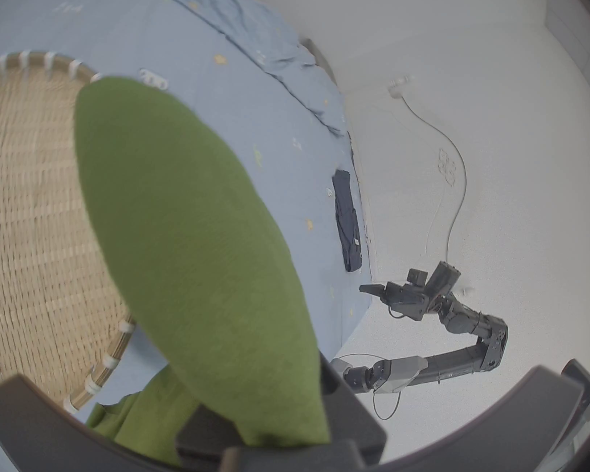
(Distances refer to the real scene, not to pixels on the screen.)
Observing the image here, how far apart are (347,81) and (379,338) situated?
1900 millimetres

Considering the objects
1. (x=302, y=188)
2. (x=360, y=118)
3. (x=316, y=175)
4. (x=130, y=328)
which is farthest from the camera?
(x=360, y=118)

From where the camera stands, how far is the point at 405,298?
0.328 meters

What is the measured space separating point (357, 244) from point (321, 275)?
0.390 meters

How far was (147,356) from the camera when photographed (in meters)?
0.152

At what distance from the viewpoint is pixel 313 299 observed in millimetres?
482

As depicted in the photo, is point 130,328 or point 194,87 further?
point 194,87

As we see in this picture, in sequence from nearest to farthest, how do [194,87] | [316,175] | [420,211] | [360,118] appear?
[194,87]
[316,175]
[420,211]
[360,118]

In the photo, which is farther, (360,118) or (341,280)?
(360,118)

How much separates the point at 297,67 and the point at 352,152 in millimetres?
743

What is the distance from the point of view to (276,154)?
421mm

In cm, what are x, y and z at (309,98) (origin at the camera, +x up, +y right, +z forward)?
(51.6, 6.4, 61.2)

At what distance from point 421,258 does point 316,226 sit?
0.790 m

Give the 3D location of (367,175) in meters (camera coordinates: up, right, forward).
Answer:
(0.383, 0.471, 1.139)

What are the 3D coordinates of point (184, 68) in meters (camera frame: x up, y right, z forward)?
(0.286, -0.182, 0.216)

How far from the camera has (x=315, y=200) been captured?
569 millimetres

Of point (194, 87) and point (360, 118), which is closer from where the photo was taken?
point (194, 87)

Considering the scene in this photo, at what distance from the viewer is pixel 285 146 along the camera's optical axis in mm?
460

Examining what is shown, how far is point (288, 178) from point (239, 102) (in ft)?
0.690

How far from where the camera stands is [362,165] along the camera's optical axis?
3.796ft

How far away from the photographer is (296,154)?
19.83 inches

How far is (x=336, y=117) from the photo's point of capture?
2.586 feet

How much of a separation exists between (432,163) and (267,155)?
104.5cm
